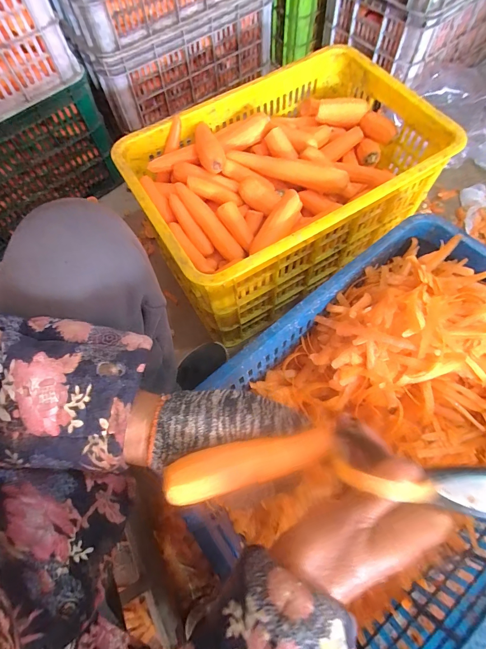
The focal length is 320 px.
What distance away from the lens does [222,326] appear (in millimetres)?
628

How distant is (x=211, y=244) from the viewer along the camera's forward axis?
55.5 centimetres

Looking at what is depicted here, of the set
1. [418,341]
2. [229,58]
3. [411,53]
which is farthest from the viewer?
[229,58]

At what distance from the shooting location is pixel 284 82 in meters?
0.622

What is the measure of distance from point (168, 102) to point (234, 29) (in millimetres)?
236

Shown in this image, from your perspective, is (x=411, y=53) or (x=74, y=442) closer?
(x=74, y=442)

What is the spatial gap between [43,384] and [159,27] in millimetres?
864

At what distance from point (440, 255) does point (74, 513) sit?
0.513 meters

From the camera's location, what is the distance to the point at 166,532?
568 millimetres

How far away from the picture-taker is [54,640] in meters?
0.224

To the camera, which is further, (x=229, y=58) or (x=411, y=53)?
(x=229, y=58)

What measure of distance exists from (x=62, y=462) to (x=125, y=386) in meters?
0.082

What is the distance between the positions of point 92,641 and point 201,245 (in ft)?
1.636

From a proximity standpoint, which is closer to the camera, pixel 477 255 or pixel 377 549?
pixel 377 549

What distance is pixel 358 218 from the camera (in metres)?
0.534

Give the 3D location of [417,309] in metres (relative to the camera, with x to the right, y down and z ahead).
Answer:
(0.205, -0.017, 0.380)

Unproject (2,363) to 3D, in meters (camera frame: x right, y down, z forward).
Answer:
(-0.189, 0.031, 0.253)

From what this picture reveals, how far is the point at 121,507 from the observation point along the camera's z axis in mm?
326

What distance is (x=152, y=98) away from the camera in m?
0.832

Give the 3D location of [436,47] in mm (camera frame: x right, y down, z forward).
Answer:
(457, -653, 762)

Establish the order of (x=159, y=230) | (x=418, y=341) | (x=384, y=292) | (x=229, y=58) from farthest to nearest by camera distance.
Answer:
(x=229, y=58) → (x=159, y=230) → (x=384, y=292) → (x=418, y=341)

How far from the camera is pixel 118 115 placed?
0.863 metres

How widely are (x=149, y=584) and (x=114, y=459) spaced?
1.383 ft
